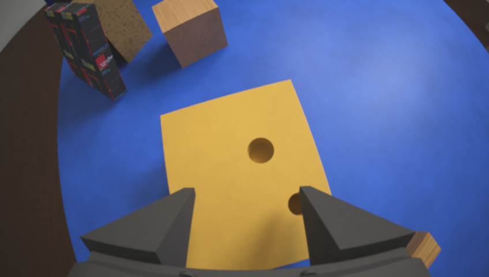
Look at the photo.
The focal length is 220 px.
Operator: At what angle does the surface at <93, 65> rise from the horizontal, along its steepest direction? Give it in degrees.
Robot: About 72 degrees.
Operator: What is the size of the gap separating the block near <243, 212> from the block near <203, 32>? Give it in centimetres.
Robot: About 9.4 cm.
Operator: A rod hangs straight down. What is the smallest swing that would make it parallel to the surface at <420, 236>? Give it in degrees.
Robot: About 0 degrees.
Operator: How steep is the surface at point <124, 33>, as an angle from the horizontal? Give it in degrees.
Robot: About 90 degrees.
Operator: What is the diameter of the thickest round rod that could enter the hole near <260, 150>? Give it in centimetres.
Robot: About 1.7 cm.
